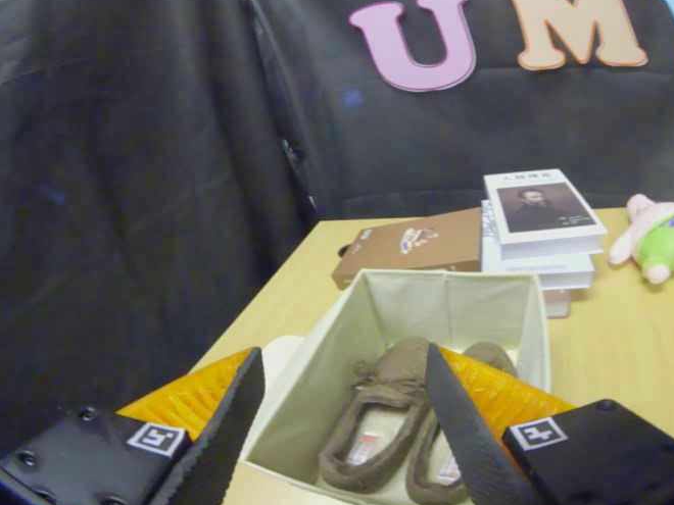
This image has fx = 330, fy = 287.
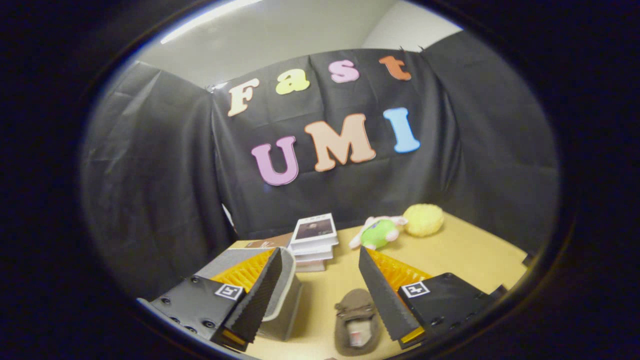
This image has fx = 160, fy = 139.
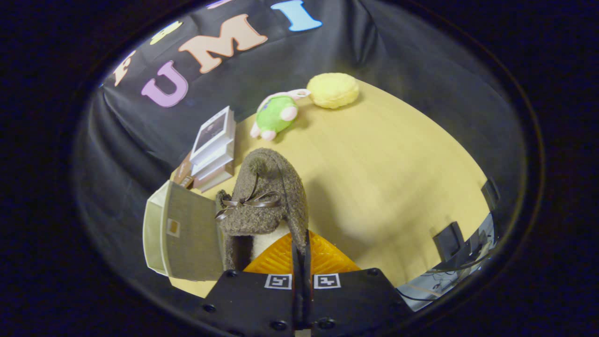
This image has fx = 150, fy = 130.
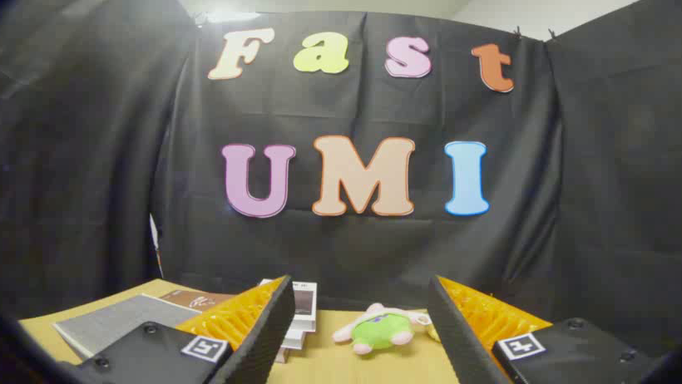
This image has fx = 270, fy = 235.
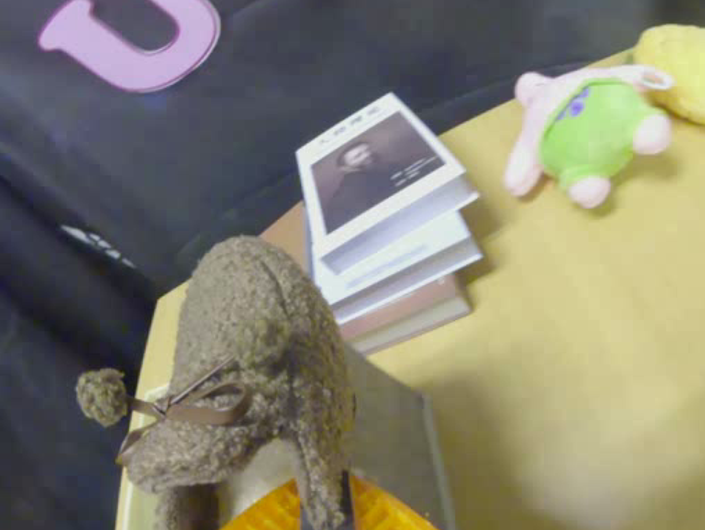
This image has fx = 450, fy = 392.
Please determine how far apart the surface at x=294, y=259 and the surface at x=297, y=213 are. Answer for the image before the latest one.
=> About 210 millimetres.
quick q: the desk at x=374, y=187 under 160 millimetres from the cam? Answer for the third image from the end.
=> No.
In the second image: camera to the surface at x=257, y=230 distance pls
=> About 1106 millimetres.
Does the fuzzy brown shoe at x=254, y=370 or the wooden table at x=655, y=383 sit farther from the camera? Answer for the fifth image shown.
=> The wooden table.
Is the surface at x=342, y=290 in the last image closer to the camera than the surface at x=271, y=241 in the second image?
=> Yes.
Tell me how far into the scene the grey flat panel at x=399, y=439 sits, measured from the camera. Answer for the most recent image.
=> About 303 millimetres.
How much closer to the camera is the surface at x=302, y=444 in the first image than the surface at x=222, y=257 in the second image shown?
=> 108 millimetres.
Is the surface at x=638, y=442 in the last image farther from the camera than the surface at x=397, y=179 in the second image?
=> No.
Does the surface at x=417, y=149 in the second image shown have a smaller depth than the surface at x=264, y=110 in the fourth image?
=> Yes.
